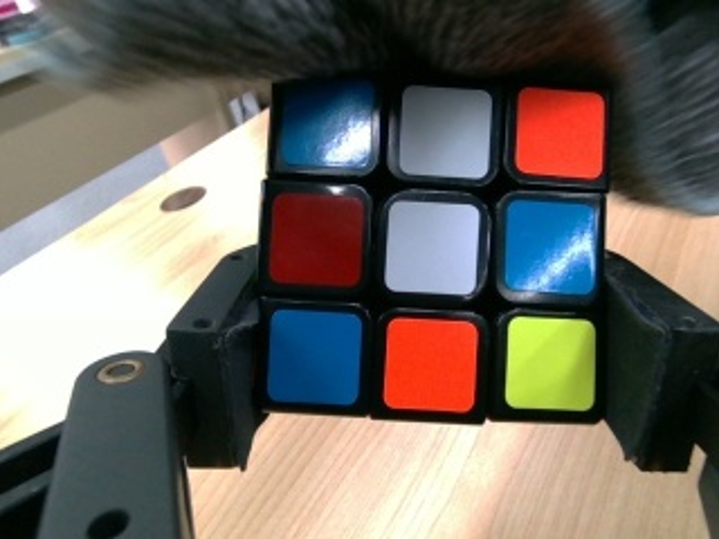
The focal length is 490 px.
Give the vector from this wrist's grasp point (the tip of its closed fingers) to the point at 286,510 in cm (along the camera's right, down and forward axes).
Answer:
(-4.3, 9.8, 10.0)

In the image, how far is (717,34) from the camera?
3.74 inches

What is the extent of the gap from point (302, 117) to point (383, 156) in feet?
0.050

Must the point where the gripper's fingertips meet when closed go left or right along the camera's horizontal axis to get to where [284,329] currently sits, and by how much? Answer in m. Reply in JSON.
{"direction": "left", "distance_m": 0.024}

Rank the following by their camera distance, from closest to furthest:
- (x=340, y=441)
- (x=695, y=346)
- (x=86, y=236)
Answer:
(x=695, y=346) < (x=340, y=441) < (x=86, y=236)

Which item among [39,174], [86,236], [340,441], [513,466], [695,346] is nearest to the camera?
[695,346]

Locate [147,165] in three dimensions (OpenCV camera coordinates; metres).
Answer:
(-0.817, -0.403, 1.886)

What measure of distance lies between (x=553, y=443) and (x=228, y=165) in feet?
1.482

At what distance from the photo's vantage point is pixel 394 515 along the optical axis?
0.202 meters

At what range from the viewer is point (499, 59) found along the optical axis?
0.305 feet

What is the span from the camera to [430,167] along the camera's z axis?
83 millimetres

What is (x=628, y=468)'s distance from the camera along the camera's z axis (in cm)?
19.5

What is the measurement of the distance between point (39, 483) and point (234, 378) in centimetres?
2.8

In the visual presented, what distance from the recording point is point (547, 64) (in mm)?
92

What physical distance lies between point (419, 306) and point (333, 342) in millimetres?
16

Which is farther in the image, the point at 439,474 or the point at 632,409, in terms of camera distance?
the point at 439,474

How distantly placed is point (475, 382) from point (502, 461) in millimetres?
149

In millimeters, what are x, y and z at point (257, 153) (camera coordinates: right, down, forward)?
(-115, -131, 552)

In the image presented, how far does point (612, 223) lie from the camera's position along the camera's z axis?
0.318 meters

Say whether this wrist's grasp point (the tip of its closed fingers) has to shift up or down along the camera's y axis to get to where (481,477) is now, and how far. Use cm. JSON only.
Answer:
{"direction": "down", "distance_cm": 8.1}

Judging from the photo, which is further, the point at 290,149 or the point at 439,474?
the point at 439,474

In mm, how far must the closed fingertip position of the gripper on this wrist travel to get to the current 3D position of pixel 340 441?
145

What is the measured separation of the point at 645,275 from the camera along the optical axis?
3.41 inches

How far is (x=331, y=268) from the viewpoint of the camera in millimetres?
83

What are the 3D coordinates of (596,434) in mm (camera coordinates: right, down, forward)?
(103, 72, 209)

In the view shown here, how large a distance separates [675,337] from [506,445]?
165 mm
